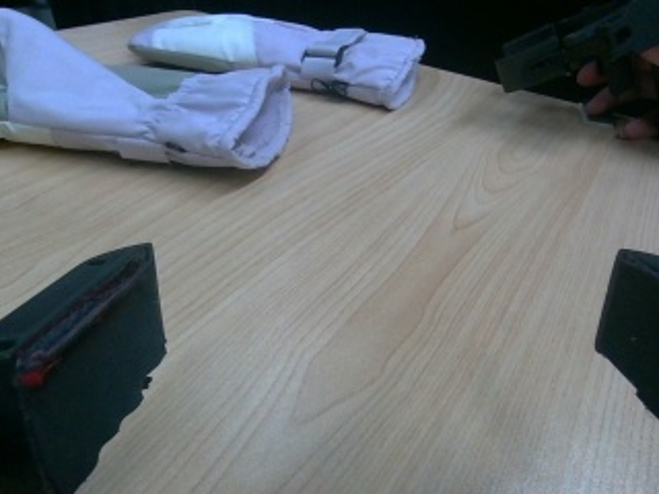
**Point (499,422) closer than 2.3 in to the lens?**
nope

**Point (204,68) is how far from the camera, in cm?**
around 37.1 cm

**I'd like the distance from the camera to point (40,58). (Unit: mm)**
around 256 mm

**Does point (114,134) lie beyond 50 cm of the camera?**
nope

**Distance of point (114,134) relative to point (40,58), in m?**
around 0.072 m

